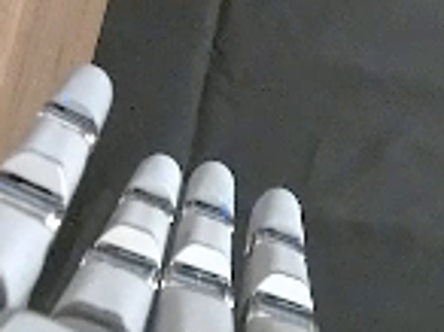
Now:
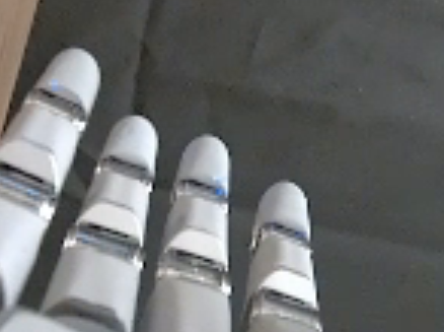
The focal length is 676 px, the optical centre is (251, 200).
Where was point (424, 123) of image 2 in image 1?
out of view
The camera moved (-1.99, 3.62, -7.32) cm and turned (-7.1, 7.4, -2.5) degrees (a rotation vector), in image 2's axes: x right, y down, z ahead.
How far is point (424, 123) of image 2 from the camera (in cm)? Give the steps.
Same point in image 1: out of view, so can't triangulate
Depth ~ 62.2 cm
